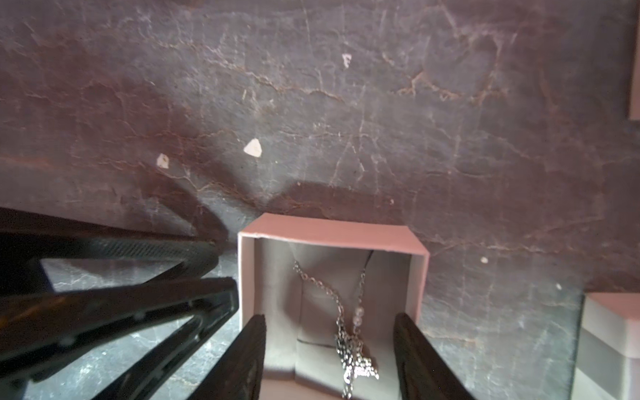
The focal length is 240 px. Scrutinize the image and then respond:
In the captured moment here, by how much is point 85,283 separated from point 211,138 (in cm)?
10.8

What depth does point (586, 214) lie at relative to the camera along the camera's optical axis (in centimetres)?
11.2

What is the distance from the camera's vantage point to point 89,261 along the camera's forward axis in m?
0.140

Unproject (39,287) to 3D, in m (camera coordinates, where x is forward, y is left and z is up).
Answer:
(0.090, 0.101, -0.029)

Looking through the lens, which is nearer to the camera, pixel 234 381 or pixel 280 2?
pixel 234 381

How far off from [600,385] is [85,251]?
0.753 feet

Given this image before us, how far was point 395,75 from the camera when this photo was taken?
0.362 feet

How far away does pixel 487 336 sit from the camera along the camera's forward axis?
0.126 metres

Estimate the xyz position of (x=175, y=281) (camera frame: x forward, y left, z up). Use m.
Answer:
(0.085, 0.049, -0.026)

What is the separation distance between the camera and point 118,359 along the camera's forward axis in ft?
0.486

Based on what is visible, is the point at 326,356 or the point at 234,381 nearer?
the point at 234,381

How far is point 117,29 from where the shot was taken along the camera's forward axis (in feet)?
0.390

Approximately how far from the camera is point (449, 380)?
0.223 feet

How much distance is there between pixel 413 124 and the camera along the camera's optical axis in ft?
0.371

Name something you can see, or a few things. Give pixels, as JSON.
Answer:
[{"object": "pale-pink cardboard jewelry box", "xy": [333, 230]}, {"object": "silver chain necklace", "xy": [353, 355]}]

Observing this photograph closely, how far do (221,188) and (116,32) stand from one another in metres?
0.086

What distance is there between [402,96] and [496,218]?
7.2cm
